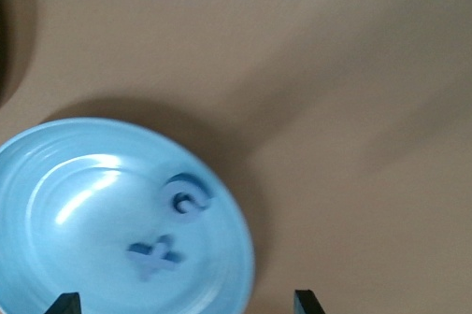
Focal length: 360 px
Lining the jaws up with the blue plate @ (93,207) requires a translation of 7.2 centimetres left and 1.9 centimetres up.
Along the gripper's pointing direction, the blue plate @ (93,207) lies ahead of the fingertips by 9.2 centimetres.
